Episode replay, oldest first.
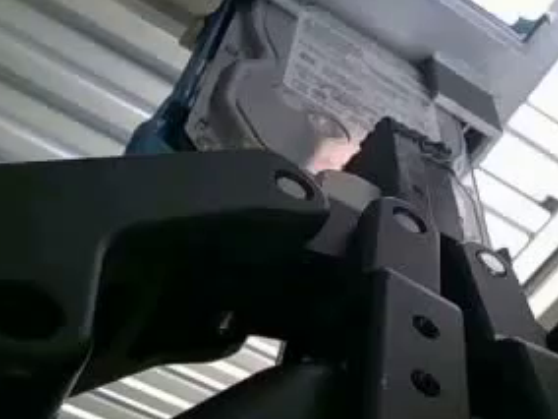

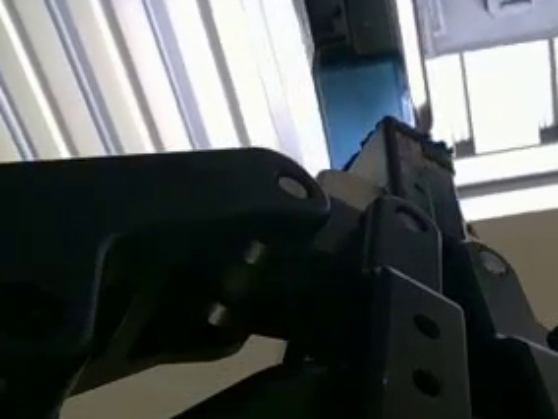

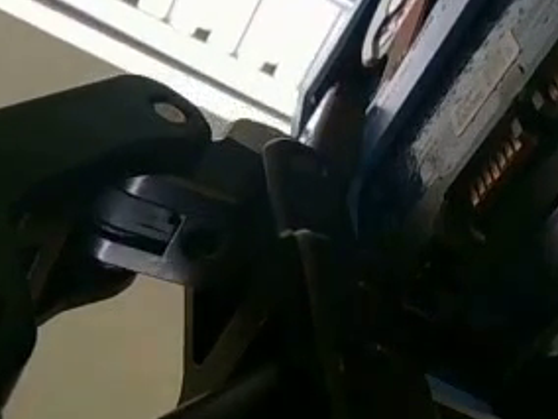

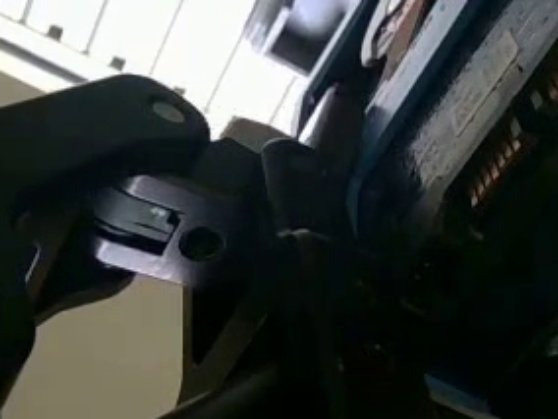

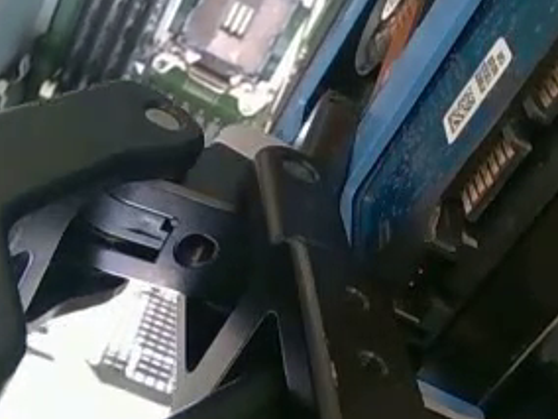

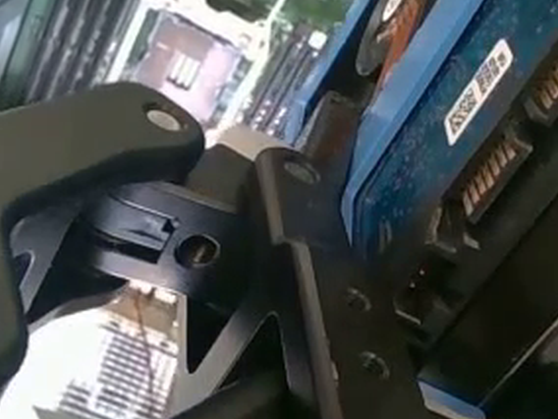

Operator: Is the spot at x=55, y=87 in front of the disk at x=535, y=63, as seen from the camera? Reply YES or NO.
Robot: NO
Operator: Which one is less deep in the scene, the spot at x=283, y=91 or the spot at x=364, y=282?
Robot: spot at x=364, y=282
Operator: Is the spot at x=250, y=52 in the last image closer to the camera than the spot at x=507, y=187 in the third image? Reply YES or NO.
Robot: NO
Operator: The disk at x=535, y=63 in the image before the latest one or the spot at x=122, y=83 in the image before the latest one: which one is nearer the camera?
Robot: disk at x=535, y=63 in the image before the latest one
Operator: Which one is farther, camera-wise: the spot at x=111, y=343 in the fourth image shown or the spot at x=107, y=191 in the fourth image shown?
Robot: spot at x=111, y=343 in the fourth image shown
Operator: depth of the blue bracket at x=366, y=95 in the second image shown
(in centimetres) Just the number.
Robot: 17.6
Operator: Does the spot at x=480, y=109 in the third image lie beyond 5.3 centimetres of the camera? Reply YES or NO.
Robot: YES
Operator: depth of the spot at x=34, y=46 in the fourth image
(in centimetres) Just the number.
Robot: 50.1
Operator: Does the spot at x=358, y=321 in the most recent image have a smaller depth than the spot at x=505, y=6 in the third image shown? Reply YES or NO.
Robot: YES
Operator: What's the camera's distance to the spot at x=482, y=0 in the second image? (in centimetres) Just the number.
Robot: 30.2
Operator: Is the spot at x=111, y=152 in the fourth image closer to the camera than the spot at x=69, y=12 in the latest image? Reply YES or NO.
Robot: YES
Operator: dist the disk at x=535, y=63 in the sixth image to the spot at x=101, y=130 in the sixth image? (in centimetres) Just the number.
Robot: 5.5
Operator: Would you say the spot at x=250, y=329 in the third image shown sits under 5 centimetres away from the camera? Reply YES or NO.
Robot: NO
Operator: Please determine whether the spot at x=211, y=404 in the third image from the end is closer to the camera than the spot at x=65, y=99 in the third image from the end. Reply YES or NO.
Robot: YES
